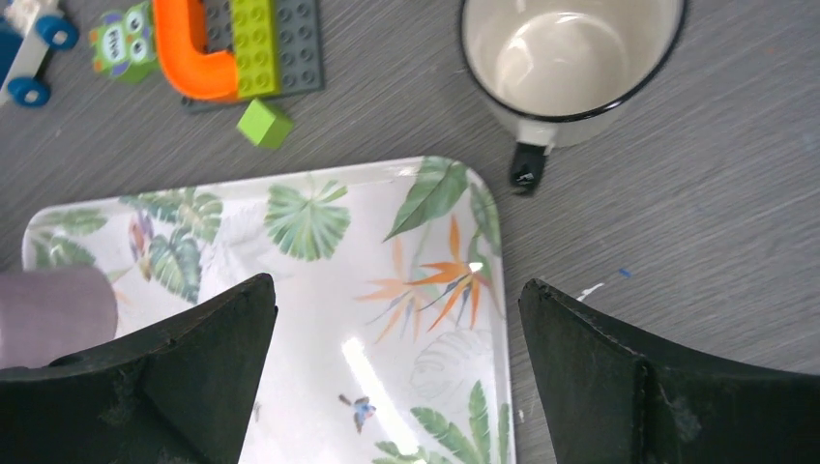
Question: A vertical line sweeps across the photo from left to right. Which does it reach last, the owl block at 121,39 or the dark handle? Format: JSON
Answer: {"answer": "the dark handle"}

Question: Listing them left to right as the camera sees them, which should I name first, the owl block at 121,39 or the mug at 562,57? Format: JSON
Answer: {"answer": "the owl block"}

Question: If this photo were flipped vertically, would the mug appear on the right or left side of the gripper? Format: JSON
Answer: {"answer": "right"}

Question: Moving at the same steady speed straight from the camera, which could the gripper reach last, the owl block at 121,39 or the dark handle? Format: JSON
Answer: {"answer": "the owl block"}

Question: Rebuilding this photo as paper cutout layers, should the dark handle be placed behind the owl block at 121,39? Format: JSON
Answer: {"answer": "no"}

